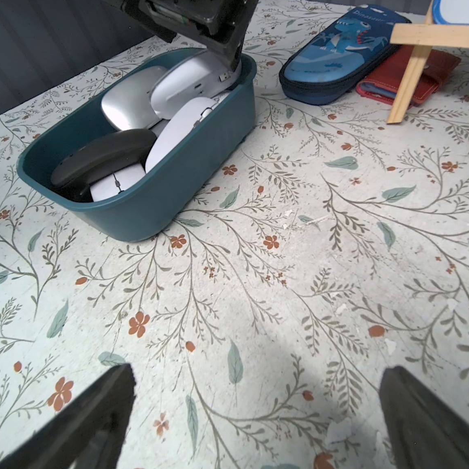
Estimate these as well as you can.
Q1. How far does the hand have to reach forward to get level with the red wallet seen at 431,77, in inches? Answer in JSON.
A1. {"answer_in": 11.8}

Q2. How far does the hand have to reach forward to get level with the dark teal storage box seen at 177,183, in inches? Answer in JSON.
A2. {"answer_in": 6.9}

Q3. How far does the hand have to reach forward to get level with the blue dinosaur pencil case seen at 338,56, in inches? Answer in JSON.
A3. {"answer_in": 13.2}

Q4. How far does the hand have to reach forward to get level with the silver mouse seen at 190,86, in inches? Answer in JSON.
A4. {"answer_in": 9.9}

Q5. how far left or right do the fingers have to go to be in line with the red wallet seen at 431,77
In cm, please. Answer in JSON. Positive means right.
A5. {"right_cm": 20.0}

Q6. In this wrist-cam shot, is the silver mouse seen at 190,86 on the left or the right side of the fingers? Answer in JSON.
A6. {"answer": "left"}

